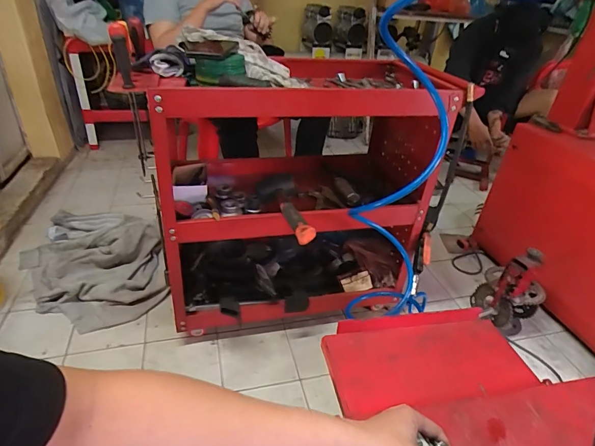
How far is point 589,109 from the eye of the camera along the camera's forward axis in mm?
1199

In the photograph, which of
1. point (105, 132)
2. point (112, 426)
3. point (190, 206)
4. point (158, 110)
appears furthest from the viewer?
point (105, 132)

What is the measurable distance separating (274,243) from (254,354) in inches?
15.70

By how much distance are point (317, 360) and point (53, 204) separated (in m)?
1.227

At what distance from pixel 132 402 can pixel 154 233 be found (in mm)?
1042

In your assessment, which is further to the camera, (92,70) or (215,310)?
(92,70)

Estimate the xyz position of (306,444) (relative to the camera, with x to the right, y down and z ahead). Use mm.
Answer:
(8, 199, 342)

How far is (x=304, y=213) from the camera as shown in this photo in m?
0.927

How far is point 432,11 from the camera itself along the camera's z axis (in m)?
2.323

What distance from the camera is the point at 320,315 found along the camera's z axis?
45.10 inches

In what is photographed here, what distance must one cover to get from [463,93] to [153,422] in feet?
2.800

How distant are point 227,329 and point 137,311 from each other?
277mm

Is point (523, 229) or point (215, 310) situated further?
point (523, 229)

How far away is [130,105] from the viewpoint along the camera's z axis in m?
1.968

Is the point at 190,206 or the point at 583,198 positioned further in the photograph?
the point at 583,198

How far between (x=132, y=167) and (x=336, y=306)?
4.588 feet

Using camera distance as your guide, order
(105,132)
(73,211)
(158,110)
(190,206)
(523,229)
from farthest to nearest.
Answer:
1. (105,132)
2. (73,211)
3. (523,229)
4. (190,206)
5. (158,110)

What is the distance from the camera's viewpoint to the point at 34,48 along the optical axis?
1.746m

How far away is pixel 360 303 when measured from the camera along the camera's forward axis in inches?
43.68

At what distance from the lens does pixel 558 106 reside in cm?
124.5

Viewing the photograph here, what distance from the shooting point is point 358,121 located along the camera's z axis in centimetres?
250.9

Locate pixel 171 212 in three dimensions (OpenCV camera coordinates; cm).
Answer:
(-29.7, -2.5, 89.8)

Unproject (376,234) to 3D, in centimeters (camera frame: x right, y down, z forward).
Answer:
(24.2, 3.7, 116.7)
